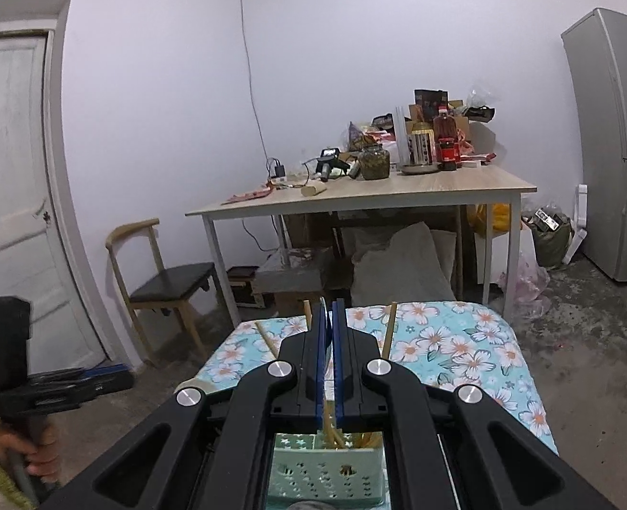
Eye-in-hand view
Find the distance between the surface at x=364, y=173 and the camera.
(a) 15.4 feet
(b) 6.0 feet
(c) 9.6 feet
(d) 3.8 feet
d
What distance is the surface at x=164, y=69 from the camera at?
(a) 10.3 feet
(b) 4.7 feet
b
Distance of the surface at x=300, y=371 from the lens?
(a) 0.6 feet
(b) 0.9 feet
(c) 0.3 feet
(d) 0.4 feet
c
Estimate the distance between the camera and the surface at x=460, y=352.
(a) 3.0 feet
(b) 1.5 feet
b
